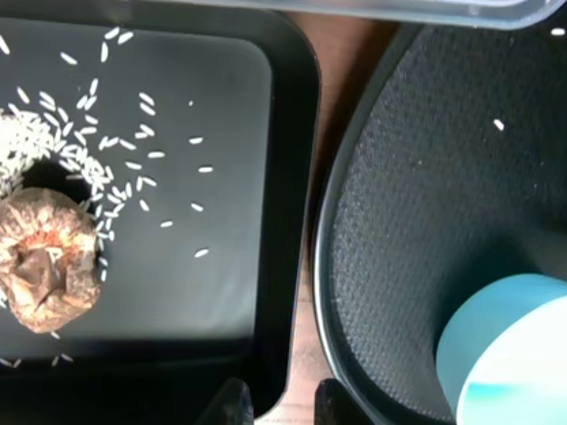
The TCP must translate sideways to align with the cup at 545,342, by 16.9 centimetres right.
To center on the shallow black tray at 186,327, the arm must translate left.
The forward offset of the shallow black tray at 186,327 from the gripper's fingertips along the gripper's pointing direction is 12.3 centimetres.
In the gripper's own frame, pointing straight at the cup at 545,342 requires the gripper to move down.
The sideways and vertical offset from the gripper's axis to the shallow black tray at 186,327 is 5.2 centimetres left and 7.2 centimetres down.
